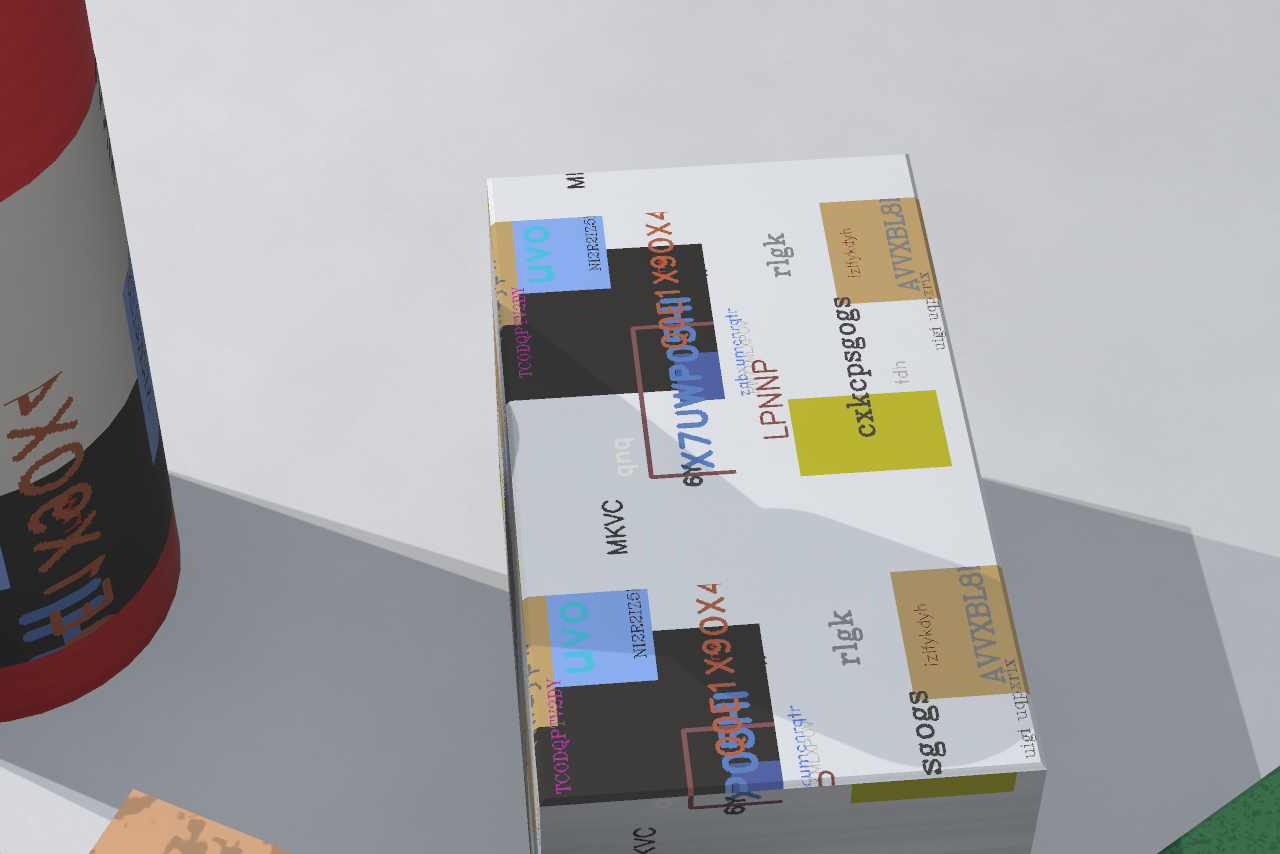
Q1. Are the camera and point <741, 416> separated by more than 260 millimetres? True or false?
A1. true

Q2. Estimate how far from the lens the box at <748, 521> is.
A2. The box at <748, 521> sits about 433 millimetres away.

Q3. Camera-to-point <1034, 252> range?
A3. About 579 millimetres from the camera.

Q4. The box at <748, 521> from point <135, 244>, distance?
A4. roughly 193 millimetres

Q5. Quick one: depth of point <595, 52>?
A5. Looks like 618 millimetres.

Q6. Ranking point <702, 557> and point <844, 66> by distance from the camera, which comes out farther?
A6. Point <844, 66>, it's more distant.

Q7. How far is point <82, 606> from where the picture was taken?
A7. It's about 490 millimetres away.

